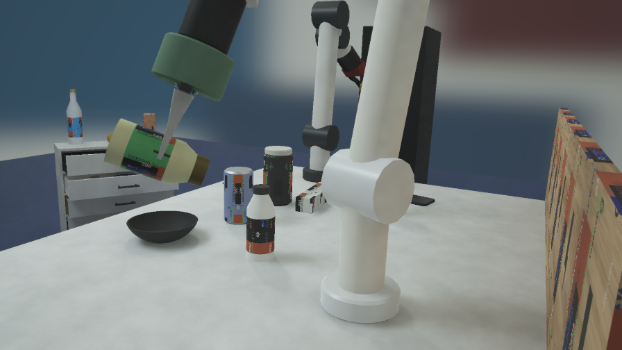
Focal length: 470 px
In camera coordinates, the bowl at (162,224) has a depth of 40 inches.
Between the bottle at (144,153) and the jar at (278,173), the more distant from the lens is the jar.
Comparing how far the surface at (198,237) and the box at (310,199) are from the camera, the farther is the box at (310,199).
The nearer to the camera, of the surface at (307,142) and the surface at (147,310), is the surface at (147,310).
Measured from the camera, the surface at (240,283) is 30 inches away.
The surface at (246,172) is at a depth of 41 inches.
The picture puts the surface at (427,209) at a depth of 49 inches.
